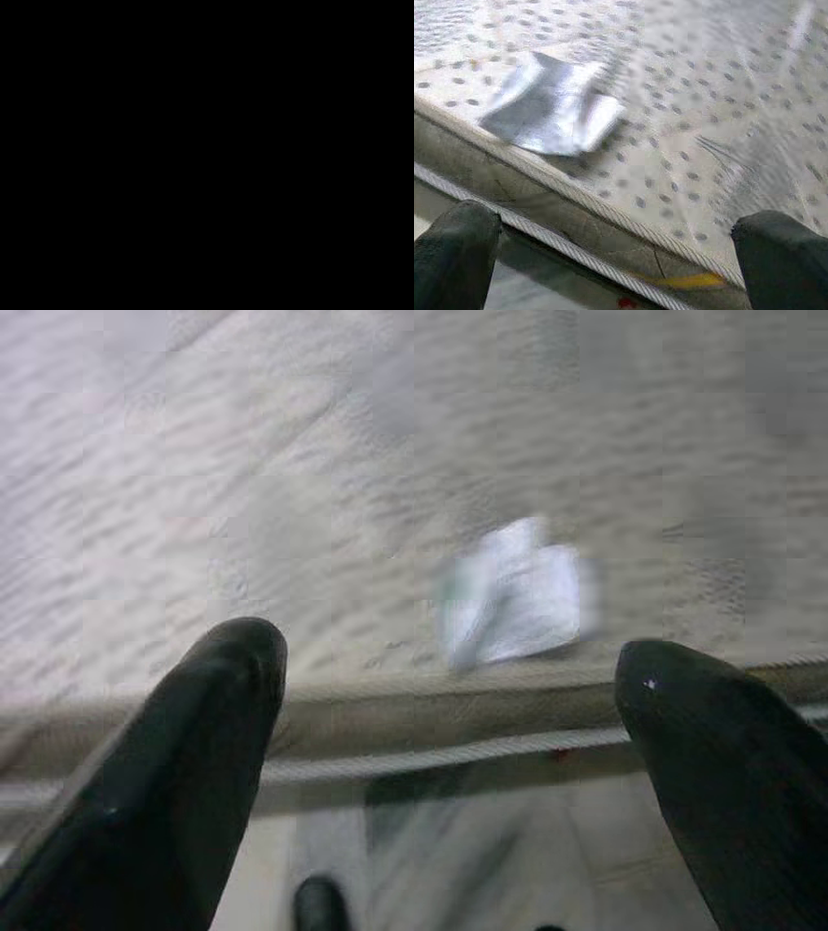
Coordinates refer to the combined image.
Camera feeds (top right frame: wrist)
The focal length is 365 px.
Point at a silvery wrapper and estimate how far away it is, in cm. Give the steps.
Location: (549, 102)
Edge pixels: (509, 77), (607, 132)
Apparent span = √((607 − 509)² + (132 − 77)²) = 112 px
Physical span ≈ 9.7 cm
Depth = focal length × physical span / apparent span = 365 × 9.7 / 112 = 31.6 cm
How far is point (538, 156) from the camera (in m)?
0.29
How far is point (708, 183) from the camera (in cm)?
30.3
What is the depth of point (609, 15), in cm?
32.9
